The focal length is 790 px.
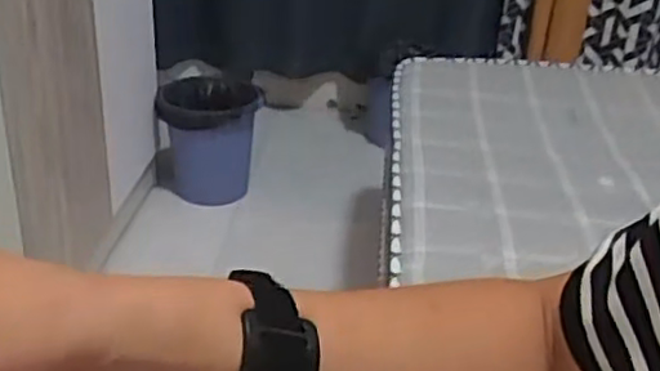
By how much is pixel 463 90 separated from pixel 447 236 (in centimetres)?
53.6

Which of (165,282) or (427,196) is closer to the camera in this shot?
(165,282)

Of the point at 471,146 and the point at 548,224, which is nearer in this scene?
the point at 548,224

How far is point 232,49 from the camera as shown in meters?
2.042

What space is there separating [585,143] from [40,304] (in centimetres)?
117.9

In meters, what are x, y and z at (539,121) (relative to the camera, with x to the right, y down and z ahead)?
(0.365, -0.111, 1.390)

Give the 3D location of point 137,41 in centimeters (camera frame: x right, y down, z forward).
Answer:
(-46.1, -34.4, 188.7)

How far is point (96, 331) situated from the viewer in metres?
0.273

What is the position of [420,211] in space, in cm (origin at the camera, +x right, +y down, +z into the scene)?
(12.2, 3.5, 106.5)

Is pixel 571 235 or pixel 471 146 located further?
pixel 471 146

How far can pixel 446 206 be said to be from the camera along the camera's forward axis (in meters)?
1.083

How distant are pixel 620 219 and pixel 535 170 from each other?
15.6 cm

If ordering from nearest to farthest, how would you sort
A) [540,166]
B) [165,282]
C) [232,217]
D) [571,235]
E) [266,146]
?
[165,282] → [571,235] → [540,166] → [232,217] → [266,146]

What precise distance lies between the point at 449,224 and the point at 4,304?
0.832 meters

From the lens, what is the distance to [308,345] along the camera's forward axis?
12.84 inches

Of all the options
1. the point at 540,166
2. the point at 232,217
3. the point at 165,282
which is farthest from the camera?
the point at 232,217

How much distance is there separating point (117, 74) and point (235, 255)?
544 millimetres

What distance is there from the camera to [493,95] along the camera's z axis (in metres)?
1.477

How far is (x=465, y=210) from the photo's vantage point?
108.4 cm

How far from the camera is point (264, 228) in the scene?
1.805 m

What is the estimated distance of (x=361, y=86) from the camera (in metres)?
2.126

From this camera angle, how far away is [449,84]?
4.933 feet

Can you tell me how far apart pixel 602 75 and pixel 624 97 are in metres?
0.108
